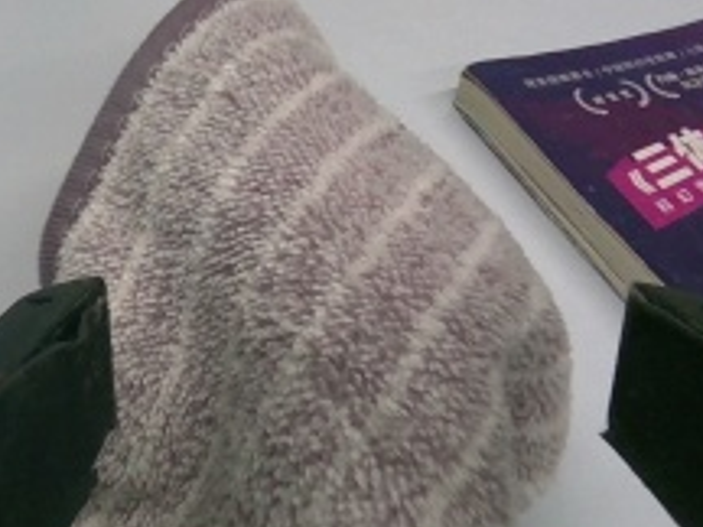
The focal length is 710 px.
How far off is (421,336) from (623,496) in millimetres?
99

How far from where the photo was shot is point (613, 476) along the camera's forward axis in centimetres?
17.4

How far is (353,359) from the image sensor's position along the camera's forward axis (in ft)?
0.325

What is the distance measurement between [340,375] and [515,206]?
14.4 cm

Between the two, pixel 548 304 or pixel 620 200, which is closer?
pixel 548 304

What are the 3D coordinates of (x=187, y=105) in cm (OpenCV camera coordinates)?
(-2.9, -2.8, 12.3)

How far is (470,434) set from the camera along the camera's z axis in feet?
0.326

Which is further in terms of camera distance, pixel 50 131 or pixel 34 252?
pixel 50 131

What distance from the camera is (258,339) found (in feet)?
0.337

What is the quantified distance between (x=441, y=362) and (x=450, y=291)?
0.012 metres

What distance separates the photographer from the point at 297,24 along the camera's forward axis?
0.140m

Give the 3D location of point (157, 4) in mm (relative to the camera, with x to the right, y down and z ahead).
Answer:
(-77, -102, 276)

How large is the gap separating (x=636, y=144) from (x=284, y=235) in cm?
16.9

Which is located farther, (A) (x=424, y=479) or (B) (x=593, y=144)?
(B) (x=593, y=144)

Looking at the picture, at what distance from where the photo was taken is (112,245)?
11.6 centimetres

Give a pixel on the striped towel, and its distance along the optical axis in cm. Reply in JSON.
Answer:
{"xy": [320, 365], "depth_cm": 9.9}

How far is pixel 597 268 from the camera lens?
0.709ft

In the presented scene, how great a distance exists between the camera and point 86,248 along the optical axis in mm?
115
